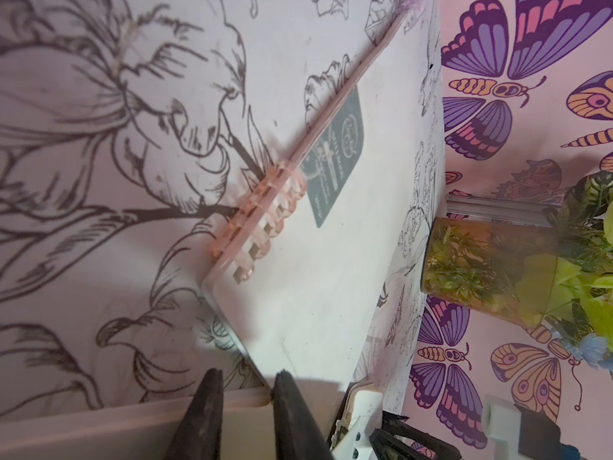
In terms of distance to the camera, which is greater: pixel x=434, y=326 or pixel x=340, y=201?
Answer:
Pixel x=434, y=326
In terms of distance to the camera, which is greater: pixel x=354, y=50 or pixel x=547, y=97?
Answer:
Pixel x=547, y=97
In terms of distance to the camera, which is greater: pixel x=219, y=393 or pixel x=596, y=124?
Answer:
Pixel x=596, y=124
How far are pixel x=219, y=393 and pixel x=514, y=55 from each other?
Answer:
Approximately 48.8 centimeters
